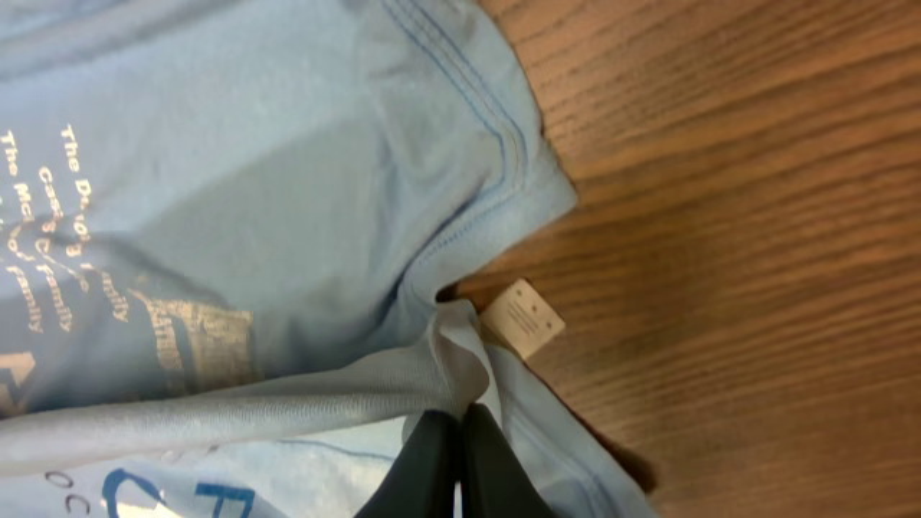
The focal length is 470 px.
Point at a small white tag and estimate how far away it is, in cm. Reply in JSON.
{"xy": [520, 317], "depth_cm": 19.0}
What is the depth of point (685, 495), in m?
0.19
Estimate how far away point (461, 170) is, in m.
0.18
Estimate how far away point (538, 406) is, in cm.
19.3
